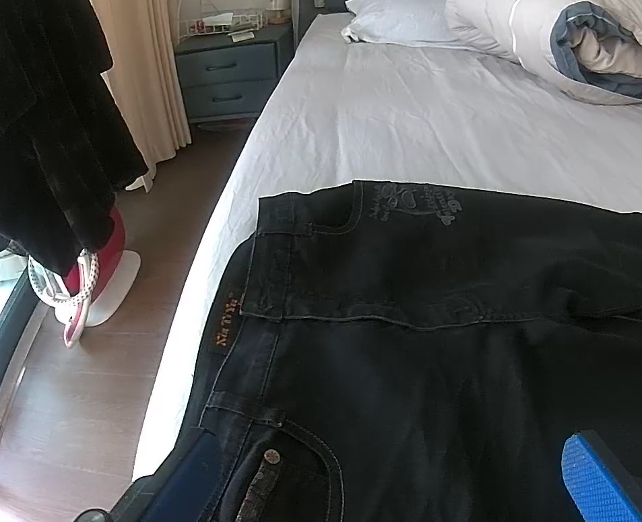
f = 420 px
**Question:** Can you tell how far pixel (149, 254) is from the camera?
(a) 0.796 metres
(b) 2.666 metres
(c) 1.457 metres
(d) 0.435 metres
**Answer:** c

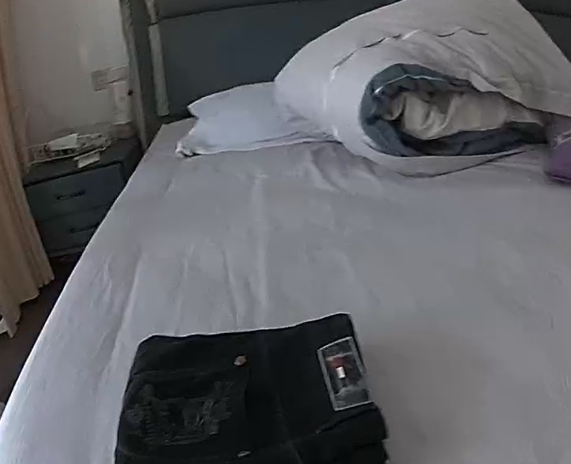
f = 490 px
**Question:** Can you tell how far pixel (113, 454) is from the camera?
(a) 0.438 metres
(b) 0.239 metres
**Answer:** a

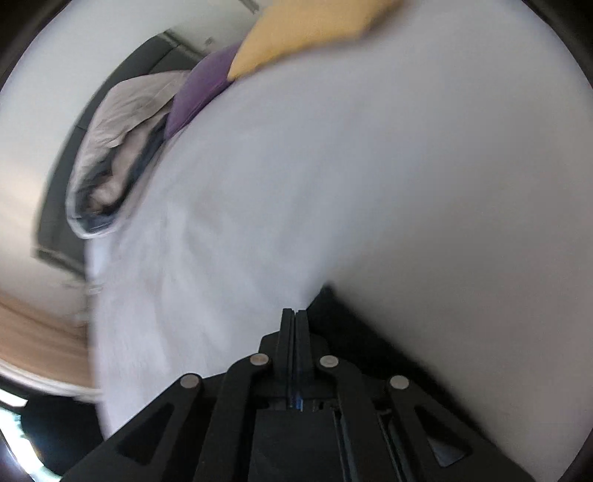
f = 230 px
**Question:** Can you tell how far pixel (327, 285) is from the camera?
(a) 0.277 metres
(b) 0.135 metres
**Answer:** b

